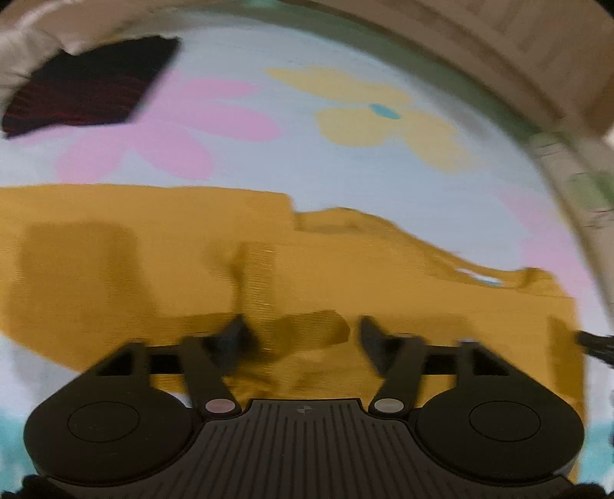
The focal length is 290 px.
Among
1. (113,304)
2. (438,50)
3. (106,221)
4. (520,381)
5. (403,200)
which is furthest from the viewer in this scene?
(438,50)

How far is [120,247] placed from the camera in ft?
0.45

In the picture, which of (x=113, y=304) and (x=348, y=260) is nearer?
(x=113, y=304)

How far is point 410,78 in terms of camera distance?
49.6 cm

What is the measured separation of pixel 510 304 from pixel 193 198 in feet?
0.87

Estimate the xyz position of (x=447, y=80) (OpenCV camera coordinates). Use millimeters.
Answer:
(406, -507, 630)

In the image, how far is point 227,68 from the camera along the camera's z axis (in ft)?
0.95

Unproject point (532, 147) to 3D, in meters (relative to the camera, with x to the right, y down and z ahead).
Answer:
(0.619, -0.303, 0.556)

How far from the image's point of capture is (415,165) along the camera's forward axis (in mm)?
291

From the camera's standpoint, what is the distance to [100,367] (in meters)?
0.07

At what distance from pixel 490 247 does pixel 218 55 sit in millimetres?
413

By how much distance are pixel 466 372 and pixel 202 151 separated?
0.707 ft

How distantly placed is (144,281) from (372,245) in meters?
0.14

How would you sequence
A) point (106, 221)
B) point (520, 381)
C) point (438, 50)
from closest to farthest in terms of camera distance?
point (520, 381) → point (106, 221) → point (438, 50)

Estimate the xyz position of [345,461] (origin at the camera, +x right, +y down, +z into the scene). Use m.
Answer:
(0.008, 0.039, 0.045)

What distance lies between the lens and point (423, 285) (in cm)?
18.2

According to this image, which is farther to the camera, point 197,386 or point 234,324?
point 234,324

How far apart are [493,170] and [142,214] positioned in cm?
48.0

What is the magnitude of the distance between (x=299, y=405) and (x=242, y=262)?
0.10 meters

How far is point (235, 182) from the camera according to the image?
0.631 feet

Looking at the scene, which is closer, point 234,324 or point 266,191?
point 234,324

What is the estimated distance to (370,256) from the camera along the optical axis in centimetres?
18.2

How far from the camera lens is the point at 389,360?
0.11 metres
